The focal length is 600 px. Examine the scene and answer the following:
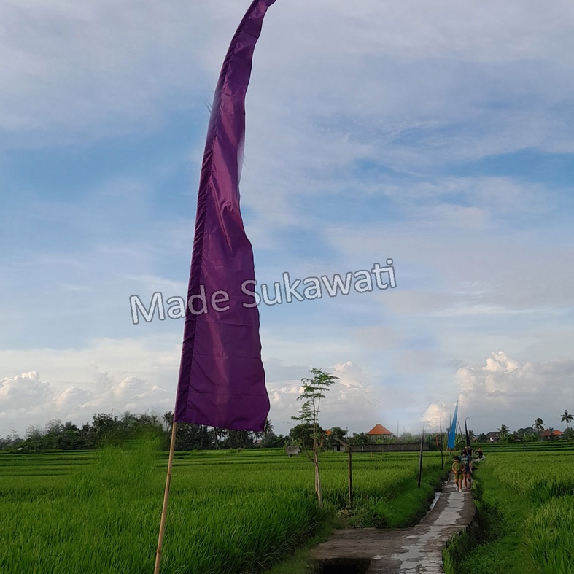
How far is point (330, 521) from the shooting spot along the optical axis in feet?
40.1

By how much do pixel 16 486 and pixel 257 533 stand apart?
15.6m

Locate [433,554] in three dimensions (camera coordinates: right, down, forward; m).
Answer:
(2.16, 3.95, 9.01)

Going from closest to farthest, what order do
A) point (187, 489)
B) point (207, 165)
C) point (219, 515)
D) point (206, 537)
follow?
point (207, 165)
point (206, 537)
point (219, 515)
point (187, 489)

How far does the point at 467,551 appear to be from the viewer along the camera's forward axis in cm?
1014

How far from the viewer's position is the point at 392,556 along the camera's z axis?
29.6 ft

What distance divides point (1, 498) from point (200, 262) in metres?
15.4

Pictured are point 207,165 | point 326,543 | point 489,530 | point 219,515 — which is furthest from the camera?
point 489,530

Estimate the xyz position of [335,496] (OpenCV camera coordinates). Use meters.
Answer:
(1.15, 4.95, 14.40)

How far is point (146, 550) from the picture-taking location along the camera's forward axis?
5.95 metres

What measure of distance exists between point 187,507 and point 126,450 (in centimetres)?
1161

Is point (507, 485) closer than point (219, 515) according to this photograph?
No

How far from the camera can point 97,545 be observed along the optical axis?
624 centimetres

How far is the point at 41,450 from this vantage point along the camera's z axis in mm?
45071

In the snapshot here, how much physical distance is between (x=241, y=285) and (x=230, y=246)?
28cm

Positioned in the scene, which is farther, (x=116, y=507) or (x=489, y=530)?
(x=489, y=530)

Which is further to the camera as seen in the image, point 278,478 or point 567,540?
point 278,478

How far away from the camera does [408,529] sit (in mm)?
11593

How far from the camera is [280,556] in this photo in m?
8.59

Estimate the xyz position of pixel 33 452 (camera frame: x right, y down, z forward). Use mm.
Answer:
(-18690, 12167, 44442)

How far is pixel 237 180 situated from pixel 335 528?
31.4 ft

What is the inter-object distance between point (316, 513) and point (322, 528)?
0.29 meters

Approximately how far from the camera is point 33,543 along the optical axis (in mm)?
6814
